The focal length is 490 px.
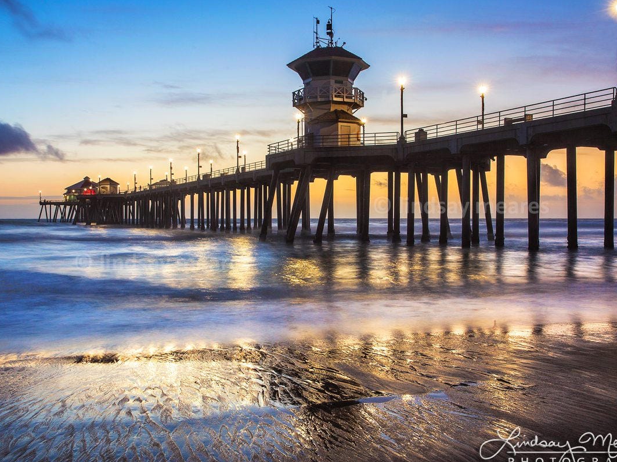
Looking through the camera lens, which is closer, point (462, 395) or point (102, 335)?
point (462, 395)

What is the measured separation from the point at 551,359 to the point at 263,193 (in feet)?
159

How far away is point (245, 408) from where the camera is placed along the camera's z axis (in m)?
4.51

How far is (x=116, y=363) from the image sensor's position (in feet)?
20.7

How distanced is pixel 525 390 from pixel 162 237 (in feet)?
153

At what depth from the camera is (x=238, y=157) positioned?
46.2 m

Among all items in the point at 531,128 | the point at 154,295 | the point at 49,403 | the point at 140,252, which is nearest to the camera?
the point at 49,403

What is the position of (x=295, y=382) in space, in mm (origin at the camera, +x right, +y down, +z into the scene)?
(-146, 1645, 5336)

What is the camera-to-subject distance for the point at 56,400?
481 cm

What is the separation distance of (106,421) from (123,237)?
4964 cm

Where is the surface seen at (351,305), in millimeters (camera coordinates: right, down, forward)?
(967, 1695, 11215)

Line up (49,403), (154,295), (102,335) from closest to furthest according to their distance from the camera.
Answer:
(49,403) < (102,335) < (154,295)

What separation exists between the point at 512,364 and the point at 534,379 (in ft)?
2.29

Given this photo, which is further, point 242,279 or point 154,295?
point 242,279

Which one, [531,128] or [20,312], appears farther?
[531,128]

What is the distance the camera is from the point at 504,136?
24272 millimetres

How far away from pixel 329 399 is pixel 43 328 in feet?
21.6

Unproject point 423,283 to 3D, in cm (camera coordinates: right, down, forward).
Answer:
(347, 160, 1506)

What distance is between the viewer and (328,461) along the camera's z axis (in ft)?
11.5

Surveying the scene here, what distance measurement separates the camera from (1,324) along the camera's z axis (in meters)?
9.38

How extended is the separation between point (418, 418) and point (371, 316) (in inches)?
222

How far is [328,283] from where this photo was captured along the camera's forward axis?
50.7 feet

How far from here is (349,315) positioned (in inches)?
394
